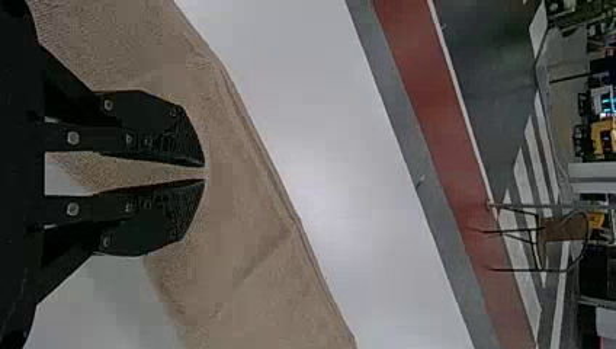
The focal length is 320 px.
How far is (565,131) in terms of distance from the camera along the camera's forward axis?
6902mm

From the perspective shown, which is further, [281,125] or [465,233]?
[465,233]

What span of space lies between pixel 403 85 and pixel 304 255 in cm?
204.4

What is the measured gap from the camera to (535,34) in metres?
5.690

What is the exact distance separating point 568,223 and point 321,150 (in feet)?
11.386

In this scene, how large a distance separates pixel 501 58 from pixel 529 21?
2283mm

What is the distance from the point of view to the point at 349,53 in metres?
0.465

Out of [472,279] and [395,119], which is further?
[472,279]

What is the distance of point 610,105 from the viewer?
7843mm

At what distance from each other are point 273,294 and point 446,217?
2493 mm

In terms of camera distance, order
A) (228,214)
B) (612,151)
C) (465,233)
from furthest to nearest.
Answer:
(612,151)
(465,233)
(228,214)

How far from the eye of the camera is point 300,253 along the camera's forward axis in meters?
0.377

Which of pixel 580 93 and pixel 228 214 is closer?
pixel 228 214

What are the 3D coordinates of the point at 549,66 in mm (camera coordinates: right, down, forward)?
(4451, -1971, 5732)

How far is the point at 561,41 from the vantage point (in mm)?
6946

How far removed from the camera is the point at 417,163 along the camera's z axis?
2.247 metres

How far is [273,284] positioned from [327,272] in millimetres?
84

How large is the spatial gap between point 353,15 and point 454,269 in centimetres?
210.3

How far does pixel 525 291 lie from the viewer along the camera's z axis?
13.022 ft

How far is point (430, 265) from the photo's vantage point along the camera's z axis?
1.941 ft

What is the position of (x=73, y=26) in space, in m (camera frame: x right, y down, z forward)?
(-0.184, -0.115, 0.244)

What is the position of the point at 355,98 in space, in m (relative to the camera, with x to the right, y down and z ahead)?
(0.070, -0.112, 0.468)

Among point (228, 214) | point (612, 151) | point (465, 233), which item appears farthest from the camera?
point (612, 151)
